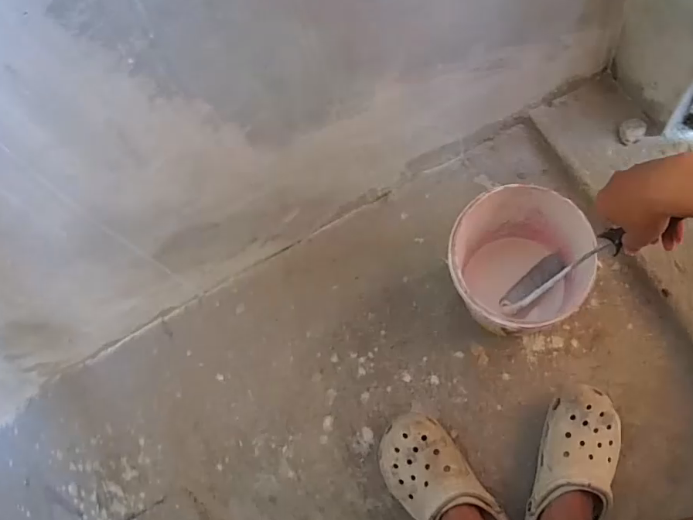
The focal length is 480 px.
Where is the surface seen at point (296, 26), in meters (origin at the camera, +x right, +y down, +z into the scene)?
(-0.054, -0.216, 0.409)

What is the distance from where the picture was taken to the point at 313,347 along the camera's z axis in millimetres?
698

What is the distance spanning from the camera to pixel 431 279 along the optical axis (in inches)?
26.80

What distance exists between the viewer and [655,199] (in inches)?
12.02

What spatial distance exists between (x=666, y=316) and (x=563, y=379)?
176 millimetres

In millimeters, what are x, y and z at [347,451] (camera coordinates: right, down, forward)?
(-6, 273, 645)

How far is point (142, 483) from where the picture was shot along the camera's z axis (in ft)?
2.31

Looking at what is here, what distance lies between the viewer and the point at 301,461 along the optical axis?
65.3cm

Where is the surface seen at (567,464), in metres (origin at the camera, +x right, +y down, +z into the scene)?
(0.257, 0.257, 0.501)

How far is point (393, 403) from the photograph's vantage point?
2.130ft

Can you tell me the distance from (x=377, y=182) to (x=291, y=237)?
6.17 inches

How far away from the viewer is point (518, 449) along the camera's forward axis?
589 millimetres

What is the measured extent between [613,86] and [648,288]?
1.120 feet

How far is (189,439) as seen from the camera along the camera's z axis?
70.3 centimetres

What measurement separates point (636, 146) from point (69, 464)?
1152 millimetres

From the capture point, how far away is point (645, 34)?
1.764 feet
